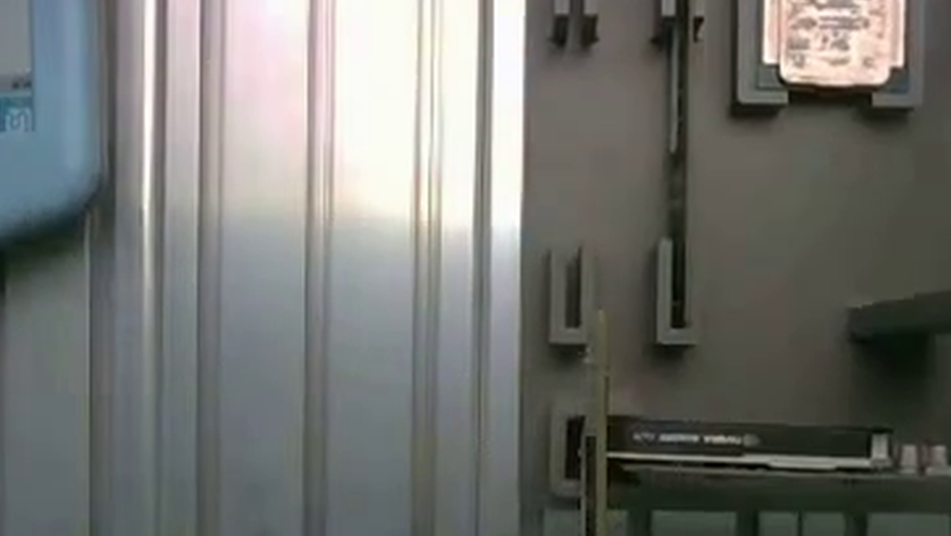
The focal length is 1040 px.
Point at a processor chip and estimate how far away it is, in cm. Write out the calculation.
Position in the image: (841, 6)
Edges: (781, 23), (905, 23)
Apparent span = 905 − 781 = 124 px
Actual span ≈ 4.4 cm
Distance from the camera = focal length × actual span ÷ apparent span = 1040 × 4.4 ÷ 124 = 36.9 cm
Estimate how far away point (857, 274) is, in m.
0.371
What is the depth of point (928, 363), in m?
0.372
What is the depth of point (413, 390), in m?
0.378
